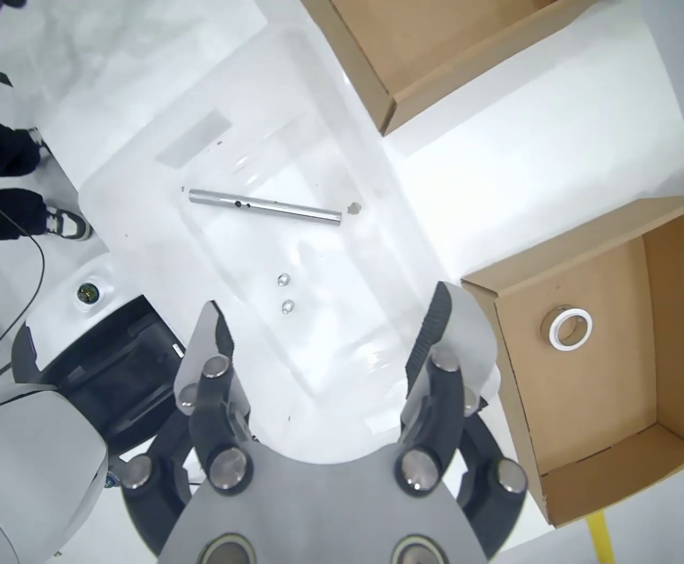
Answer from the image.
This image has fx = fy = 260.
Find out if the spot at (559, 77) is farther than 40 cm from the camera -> Nope.
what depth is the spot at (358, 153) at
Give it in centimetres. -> About 25.1 cm.
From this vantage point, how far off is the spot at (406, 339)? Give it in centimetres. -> About 29.4 cm.
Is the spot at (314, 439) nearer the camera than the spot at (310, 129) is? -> Nope.
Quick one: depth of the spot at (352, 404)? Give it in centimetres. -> About 31.5 cm.
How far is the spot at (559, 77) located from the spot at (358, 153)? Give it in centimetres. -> About 21.9 cm.
